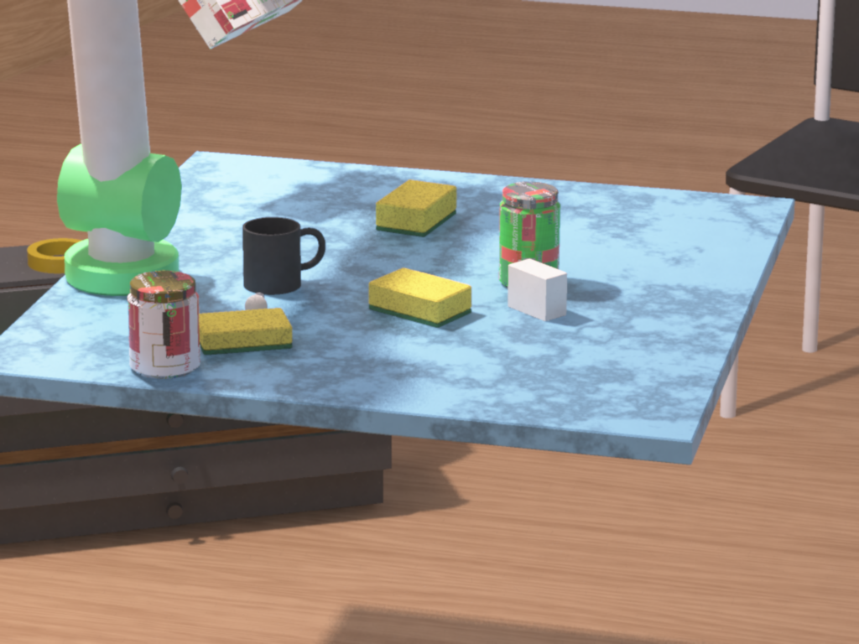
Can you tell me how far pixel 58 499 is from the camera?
15.988 ft

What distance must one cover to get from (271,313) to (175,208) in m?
0.257

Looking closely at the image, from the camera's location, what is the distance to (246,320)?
3.646m

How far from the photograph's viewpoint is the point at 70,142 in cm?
702.4

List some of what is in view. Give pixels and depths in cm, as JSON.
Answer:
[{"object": "sponge", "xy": [416, 208], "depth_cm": 401.5}]

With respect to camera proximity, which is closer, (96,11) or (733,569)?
(96,11)

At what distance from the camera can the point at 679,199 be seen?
164.68 inches

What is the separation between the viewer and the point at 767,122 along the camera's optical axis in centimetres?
721.5

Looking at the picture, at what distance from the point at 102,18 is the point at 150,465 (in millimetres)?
1355

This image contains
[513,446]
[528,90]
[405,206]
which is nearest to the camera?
[513,446]

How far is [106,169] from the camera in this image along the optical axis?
3772 millimetres

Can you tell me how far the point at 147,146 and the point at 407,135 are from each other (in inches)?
130.94

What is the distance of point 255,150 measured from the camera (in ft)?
22.895

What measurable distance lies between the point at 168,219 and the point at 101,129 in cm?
15.6

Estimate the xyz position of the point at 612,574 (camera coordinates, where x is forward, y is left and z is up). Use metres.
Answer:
(4.863, -0.293, -0.404)

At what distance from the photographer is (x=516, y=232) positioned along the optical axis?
3.799 m

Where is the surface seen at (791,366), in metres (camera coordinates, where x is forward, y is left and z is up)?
(5.727, -0.681, -0.083)

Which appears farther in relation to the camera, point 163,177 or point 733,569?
point 733,569
